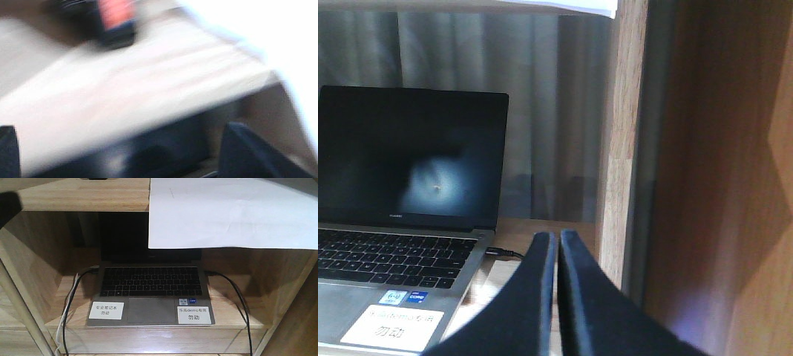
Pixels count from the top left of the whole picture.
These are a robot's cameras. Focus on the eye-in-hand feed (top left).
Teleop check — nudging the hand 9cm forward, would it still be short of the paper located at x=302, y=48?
yes
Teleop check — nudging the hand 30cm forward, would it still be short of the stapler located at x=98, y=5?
no
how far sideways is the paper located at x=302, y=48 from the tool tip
15.0cm right, roughly.
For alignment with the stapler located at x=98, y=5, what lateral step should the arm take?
From here, 1.4cm left.
